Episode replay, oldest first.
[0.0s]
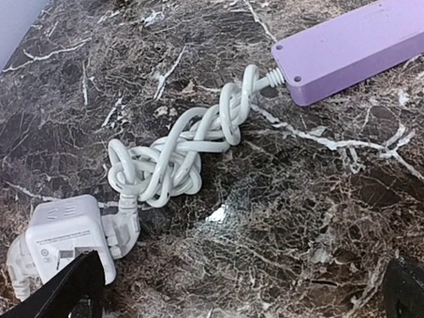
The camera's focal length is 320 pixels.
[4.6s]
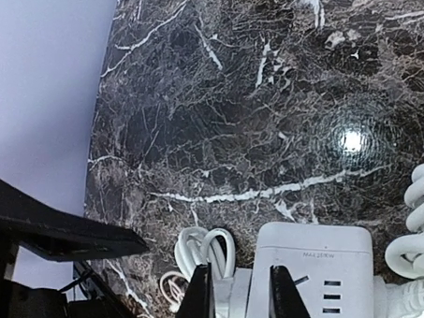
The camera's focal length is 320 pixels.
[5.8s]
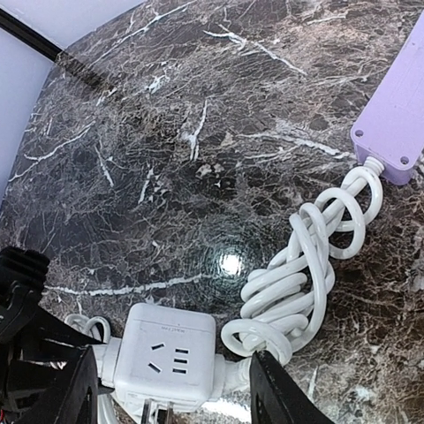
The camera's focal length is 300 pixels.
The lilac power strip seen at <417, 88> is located 21.9 cm from the end effector's fingertips.
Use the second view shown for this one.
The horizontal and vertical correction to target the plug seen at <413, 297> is 7.5 cm right and 4.1 cm down.
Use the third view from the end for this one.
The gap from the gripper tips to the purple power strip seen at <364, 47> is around 19.3 cm.
